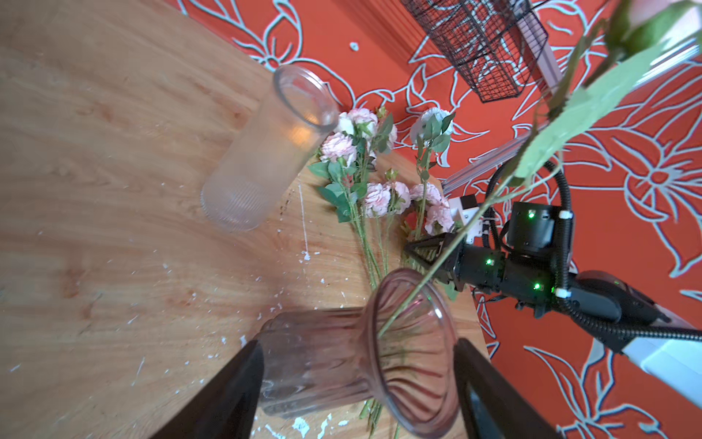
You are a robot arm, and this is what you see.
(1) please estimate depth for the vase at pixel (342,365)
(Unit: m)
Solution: It's 0.183 metres away.
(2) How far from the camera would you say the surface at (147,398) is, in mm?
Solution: Looks like 220 millimetres.
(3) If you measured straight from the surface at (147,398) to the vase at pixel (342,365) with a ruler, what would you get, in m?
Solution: About 0.188 metres, straight-line.
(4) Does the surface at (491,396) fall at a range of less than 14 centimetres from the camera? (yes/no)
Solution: yes
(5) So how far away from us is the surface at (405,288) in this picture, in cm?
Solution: Depth: 19.3 centimetres.
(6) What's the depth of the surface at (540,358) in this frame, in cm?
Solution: Its depth is about 62.2 centimetres.
